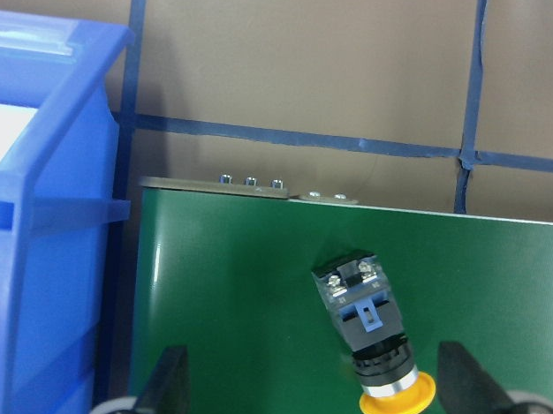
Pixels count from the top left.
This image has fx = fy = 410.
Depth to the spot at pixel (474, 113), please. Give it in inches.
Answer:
about 11.8 inches
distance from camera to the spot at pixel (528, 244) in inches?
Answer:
about 9.0 inches
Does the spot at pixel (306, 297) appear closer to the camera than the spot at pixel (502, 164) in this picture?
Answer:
yes
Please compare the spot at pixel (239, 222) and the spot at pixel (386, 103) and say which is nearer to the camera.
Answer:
the spot at pixel (239, 222)
